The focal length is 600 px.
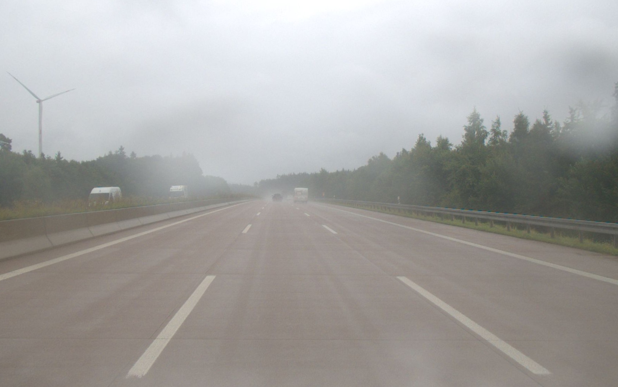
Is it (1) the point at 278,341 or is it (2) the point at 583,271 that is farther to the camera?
(2) the point at 583,271

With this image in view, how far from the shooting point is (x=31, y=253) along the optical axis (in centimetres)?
1424

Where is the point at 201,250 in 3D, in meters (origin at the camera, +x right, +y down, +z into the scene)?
(-2.89, 1.47, 16.17)

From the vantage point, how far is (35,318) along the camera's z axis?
23.1 ft

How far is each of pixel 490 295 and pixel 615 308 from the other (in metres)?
1.70

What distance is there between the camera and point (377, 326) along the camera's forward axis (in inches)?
277

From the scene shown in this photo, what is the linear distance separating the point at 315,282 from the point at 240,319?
301 centimetres

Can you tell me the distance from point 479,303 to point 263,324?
3328 millimetres

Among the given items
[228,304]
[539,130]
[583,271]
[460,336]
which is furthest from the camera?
[539,130]

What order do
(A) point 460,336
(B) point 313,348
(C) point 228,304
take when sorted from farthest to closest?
1. (C) point 228,304
2. (A) point 460,336
3. (B) point 313,348

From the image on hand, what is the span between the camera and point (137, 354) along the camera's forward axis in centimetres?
573

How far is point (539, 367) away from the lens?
5476 millimetres

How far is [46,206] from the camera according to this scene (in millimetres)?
18775

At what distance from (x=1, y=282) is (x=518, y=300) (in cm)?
822

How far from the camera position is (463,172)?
73.5 meters

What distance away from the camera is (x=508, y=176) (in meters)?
65.2

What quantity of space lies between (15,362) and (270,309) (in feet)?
10.9

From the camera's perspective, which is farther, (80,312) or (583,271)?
(583,271)

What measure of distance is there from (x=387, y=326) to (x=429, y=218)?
2970cm

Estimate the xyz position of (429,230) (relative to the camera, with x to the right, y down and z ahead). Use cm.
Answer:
(503, 148, 2532)

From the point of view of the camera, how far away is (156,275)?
11.2 m

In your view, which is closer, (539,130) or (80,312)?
(80,312)

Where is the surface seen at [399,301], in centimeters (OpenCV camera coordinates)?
(126, 145, 849)
